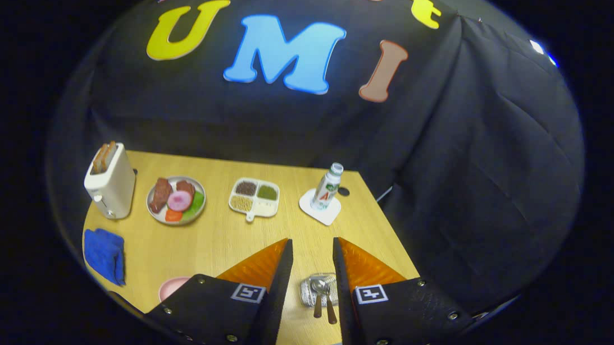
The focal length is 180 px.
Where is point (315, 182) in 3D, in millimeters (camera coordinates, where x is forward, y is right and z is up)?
(780, 36, -50)

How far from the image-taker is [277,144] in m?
0.71

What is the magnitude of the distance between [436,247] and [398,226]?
0.27 meters

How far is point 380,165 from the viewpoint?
2.844ft

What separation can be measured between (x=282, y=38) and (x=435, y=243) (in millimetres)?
1136

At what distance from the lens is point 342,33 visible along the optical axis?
43.1 cm

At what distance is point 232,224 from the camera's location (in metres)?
0.48

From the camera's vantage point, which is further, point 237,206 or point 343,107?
point 343,107

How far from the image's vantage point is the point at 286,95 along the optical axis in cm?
58.2

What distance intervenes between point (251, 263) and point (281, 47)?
25.28 inches

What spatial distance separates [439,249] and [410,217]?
0.851ft

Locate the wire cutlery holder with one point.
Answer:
[307, 291]

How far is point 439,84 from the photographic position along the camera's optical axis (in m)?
0.55

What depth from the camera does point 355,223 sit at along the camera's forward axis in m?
0.64

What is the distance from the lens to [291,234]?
1.702 feet

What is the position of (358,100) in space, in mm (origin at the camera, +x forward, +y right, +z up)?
(638, 200, 326)

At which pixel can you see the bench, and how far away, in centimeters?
[224,241], 42.4 centimeters
